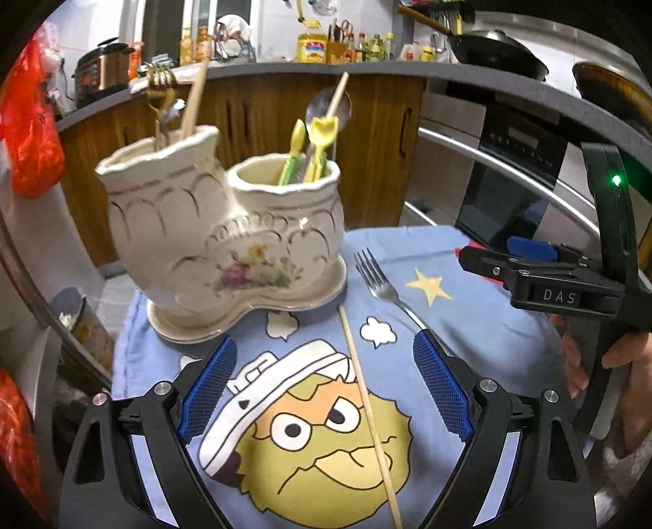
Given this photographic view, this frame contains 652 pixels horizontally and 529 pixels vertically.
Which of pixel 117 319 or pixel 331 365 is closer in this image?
pixel 331 365

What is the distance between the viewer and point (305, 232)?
158 mm

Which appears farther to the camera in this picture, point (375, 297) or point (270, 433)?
point (375, 297)

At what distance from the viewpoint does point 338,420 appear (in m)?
0.15

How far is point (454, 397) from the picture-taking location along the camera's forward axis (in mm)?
73

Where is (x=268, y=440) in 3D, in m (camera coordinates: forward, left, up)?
(0.135, 0.038, -0.113)

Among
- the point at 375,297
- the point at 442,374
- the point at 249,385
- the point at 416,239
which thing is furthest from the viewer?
the point at 416,239

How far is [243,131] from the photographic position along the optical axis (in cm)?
81.2

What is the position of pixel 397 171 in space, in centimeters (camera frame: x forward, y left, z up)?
(69.7, -21.5, 29.5)

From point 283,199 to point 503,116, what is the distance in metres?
0.50

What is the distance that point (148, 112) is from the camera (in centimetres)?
58.8

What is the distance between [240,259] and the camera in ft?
0.51

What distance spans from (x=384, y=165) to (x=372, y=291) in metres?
0.63

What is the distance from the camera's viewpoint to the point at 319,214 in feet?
0.53

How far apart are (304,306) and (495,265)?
144 mm

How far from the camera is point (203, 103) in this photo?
2.210ft

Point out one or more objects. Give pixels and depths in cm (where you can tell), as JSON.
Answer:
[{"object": "blue cartoon cloth", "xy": [468, 326], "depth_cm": 21.4}, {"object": "wooden chopstick", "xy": [367, 407], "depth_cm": 15.7}, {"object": "steel fork", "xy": [378, 285], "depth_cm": 25.0}, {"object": "cream two-cup ceramic holder", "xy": [220, 245], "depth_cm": 14.1}, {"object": "steel rack post", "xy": [25, 285]}, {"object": "gold fork", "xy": [160, 88], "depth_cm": 11.8}]

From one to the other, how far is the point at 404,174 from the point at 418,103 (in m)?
0.22
